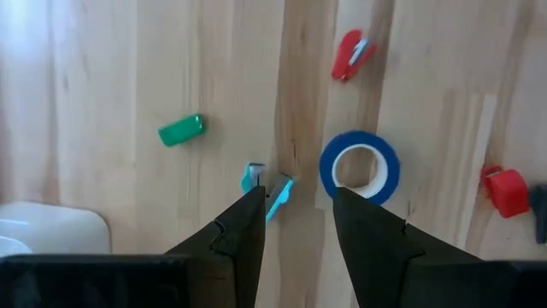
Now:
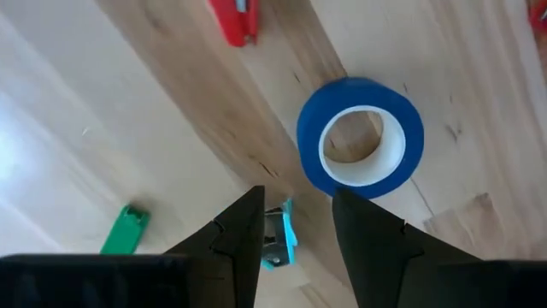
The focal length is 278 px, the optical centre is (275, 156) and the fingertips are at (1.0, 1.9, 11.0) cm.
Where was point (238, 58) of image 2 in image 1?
[328, 83]
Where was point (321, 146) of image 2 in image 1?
[336, 161]
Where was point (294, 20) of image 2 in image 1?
[369, 86]
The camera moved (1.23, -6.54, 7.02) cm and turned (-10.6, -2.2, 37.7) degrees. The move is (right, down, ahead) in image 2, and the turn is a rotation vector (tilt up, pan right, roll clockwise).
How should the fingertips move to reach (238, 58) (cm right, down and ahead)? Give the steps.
In image 1: (328, 83)
Lens distortion: small
Without the rotation = (328, 83) rotated by (10.6, 2.2, -37.7) degrees = (265, 5)
Parallax in y = 5 - 58 = -53 px
Pixels from centre = 5 - 156 = -151 px
Depth = (focal length * move down - pixels from centre * move ahead) / parallax = (278 * (-6.54) - (-151) * 7.02) / (-53) = (-1818.12 - (-1060.02)) / (-53) = -758.1 / (-53) = 14.3 cm
Right of the camera = (x - centre x) * depth / focal length = (238 - 275) * 14.3 / 278 = -1.9 cm
Down from the camera = (y - centre y) * depth / focal length = (58 - 156) * 14.3 / 278 = -5.0 cm
From the fingertips = (right, down, depth) - fingertips = (-1.9, -5.0, 14.3) - (1.0, 1.9, 11.0) = (-2.9, -6.9, 3.3) cm
Is that point where the fingertips would close? no
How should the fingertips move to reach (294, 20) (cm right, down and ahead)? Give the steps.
In image 1: (369, 86)
Lens distortion: small
Without the rotation = (369, 86) rotated by (10.6, 2.2, -37.7) degrees = (303, -22)
Parallax in y = -22 - 20 = -42 px
Pixels from centre = -22 - 156 = -178 px
Depth = (focal length * move down - pixels from centre * move ahead) / parallax = (278 * (-6.54) - (-178) * 7.02) / (-42) = (-1818.12 - (-1249.56)) / (-42) = -568.56 / (-42) = 13.5 cm
Right of the camera = (x - centre x) * depth / focal length = (294 - 275) * 13.5 / 278 = 0.9 cm
Down from the camera = (y - centre y) * depth / focal length = (20 - 156) * 13.5 / 278 = -6.6 cm
From the fingertips = (right, down, depth) - fingertips = (0.9, -6.6, 13.5) - (1.0, 1.9, 11.0) = (-0.1, -8.5, 2.5) cm
Is that point where the fingertips would close? no
